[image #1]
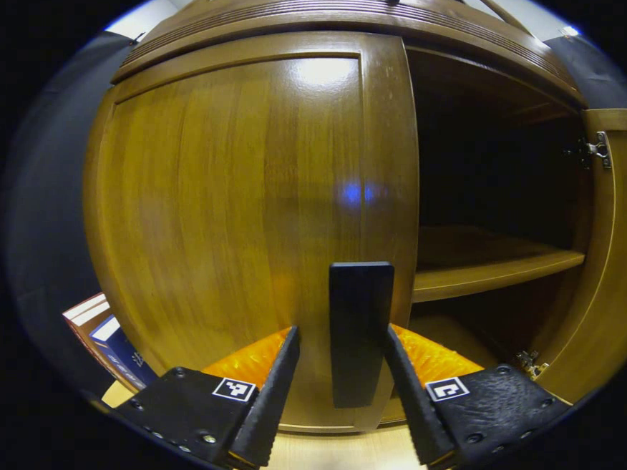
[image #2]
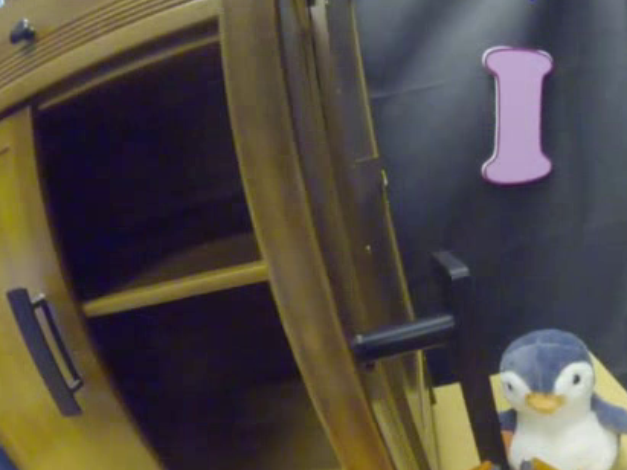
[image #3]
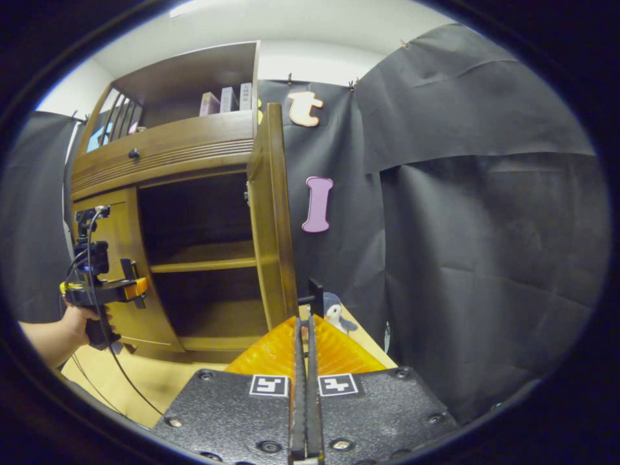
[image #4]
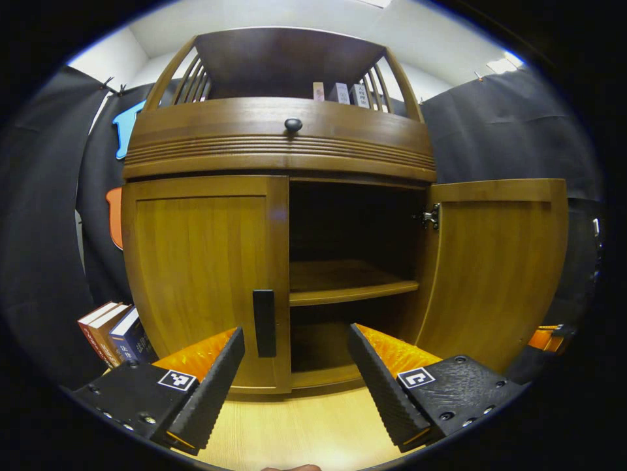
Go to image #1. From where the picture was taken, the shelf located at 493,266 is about 5.9 inches away.
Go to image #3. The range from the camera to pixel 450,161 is 20.3 inches.
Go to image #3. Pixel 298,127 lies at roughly 39.5 inches from the camera.
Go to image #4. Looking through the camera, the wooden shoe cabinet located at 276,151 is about 10.5 inches away.
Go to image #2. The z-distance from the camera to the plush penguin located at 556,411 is 16.3 inches.
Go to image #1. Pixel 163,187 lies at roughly 4.9 inches from the camera.
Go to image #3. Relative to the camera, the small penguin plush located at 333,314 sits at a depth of 20.6 inches.
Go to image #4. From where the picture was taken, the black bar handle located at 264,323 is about 10.8 inches away.
